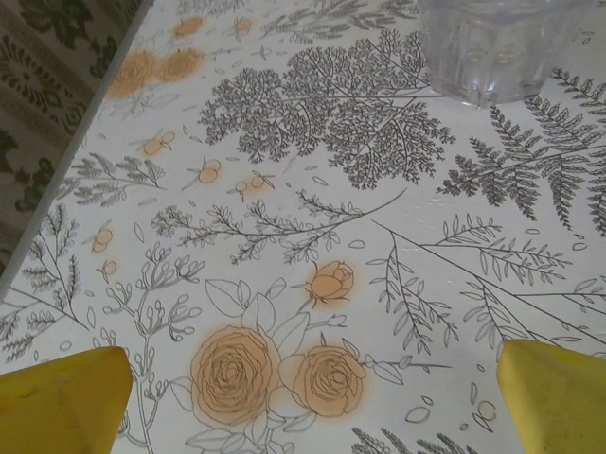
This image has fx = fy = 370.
**Question:** i need the depth for pixel column 139, row 133
I need it in cm. Return JSON.
**Answer:** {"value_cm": 23.1}

**Question:** i need the depth for pixel column 354, row 22
I need it in cm. Return JSON.
**Answer:** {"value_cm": 22.7}

**Question:** i need the depth for pixel column 503, row 387
I need it in cm. Return JSON.
**Answer:** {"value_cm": 9.3}

**Question:** i need the depth for pixel column 468, row 393
I need it in cm. Return JSON.
**Answer:** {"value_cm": 13.1}

**Question:** i need the depth for pixel column 313, row 116
I need it in cm. Return JSON.
**Answer:** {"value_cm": 20.3}

**Question:** i need the depth for pixel column 206, row 181
I need it in cm. Return JSON.
**Answer:** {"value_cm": 20.2}

